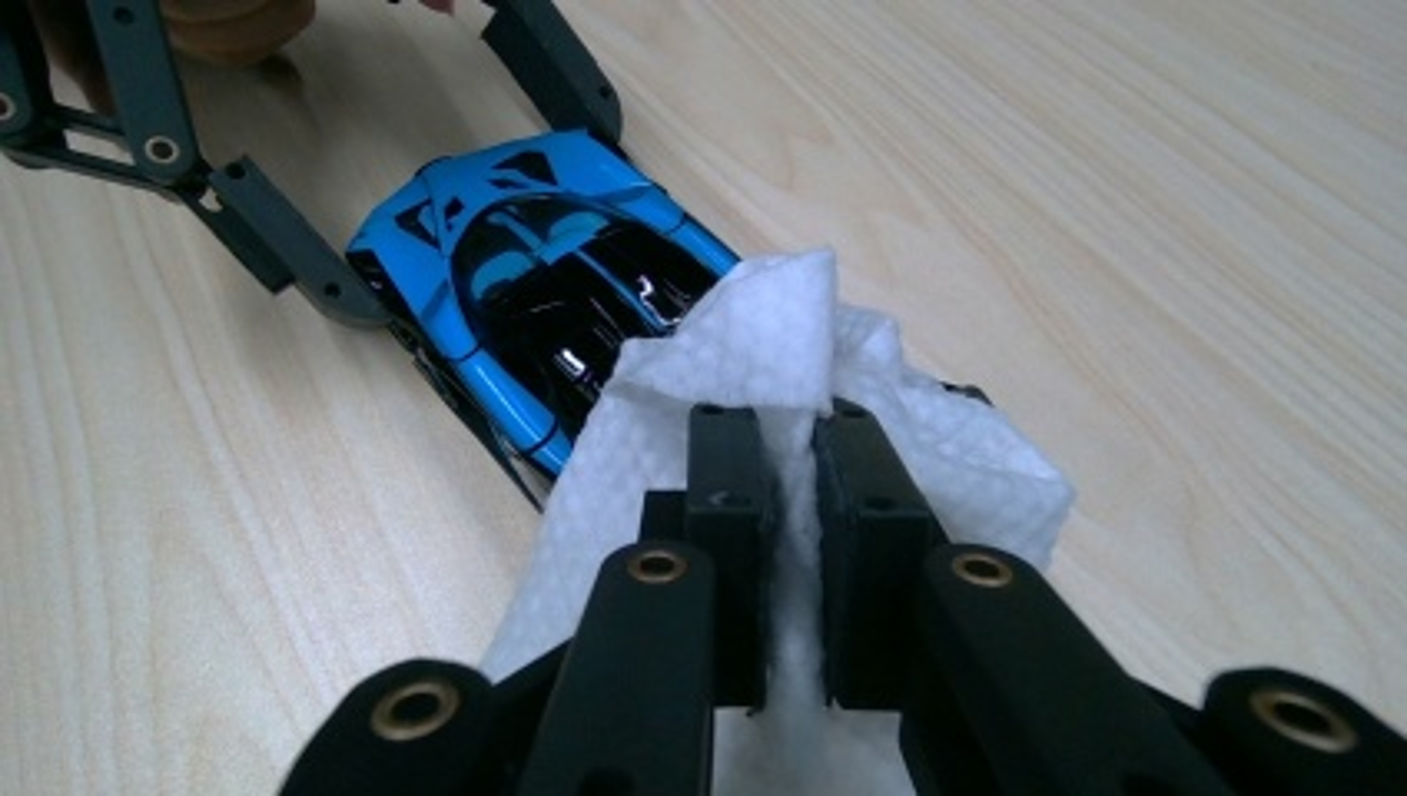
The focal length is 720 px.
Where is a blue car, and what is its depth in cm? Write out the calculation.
Location: (535, 257)
Opposite edges: (432, 380), (623, 164)
Size in the image = √((623 − 432)² + (380 − 164)²) = 288 px
Actual size ≈ 6.6 cm
Distance = focal length × actual size ÷ size in the image = 720 × 6.6 ÷ 288 = 16.5 cm
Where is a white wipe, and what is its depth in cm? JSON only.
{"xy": [774, 349], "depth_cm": 9.8}
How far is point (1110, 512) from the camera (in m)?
0.150
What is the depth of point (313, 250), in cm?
14.1
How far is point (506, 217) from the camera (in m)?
0.156
